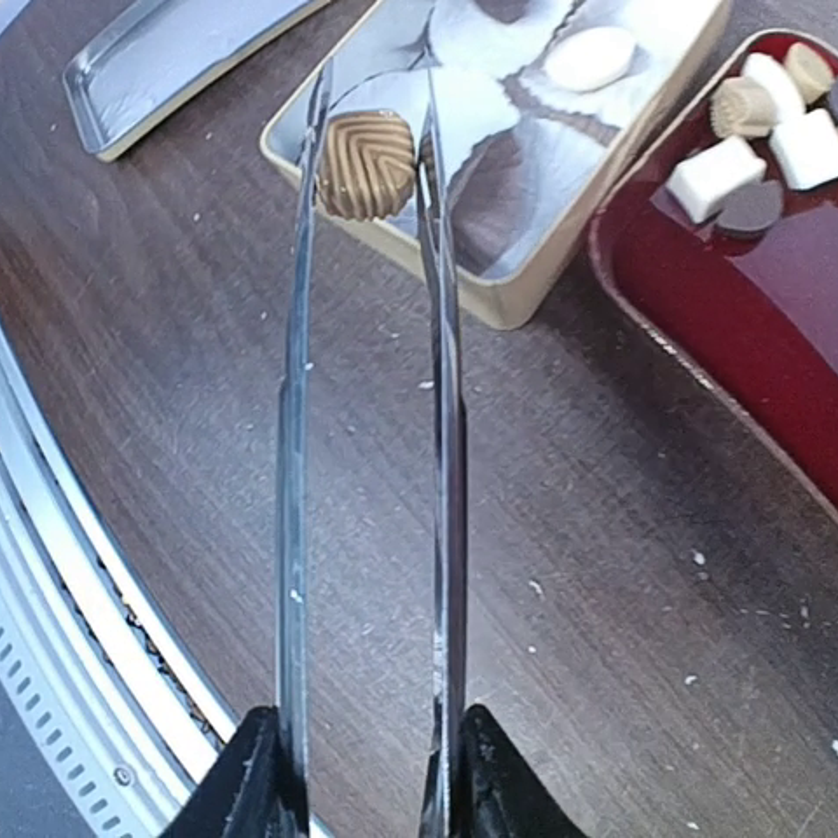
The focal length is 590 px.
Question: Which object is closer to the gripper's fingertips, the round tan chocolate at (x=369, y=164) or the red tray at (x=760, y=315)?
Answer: round tan chocolate

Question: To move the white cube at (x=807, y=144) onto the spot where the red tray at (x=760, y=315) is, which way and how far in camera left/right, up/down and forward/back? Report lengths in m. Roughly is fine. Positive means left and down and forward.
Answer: (0.02, 0.07, 0.02)

